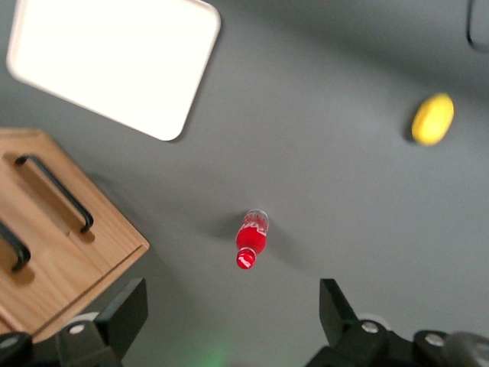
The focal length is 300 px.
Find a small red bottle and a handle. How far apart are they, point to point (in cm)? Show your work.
Small red bottle: pixel (252, 235), depth ≈ 49.9 cm
Handle: pixel (89, 219), depth ≈ 51.5 cm
Offset in the image plane ≈ 28.8 cm
Depth offset = 51.5 − 49.9 = 1.6 cm
Distance = √(offset in the image plane² + depth offset²) = √(28.8² + 1.6²) = 28.8 cm
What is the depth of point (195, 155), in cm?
60.9
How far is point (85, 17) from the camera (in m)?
0.570
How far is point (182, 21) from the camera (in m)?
0.556
